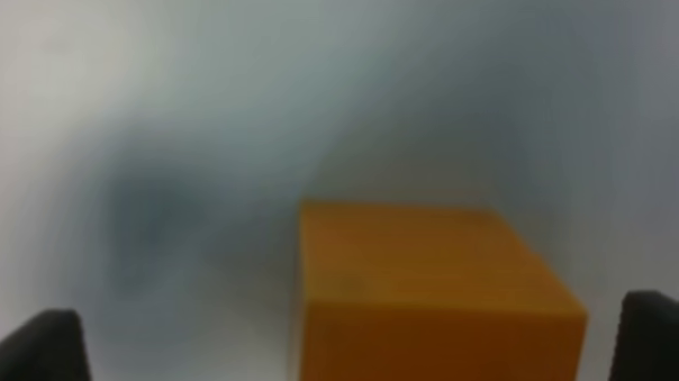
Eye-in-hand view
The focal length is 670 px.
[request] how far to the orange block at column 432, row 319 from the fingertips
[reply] 0.032 m
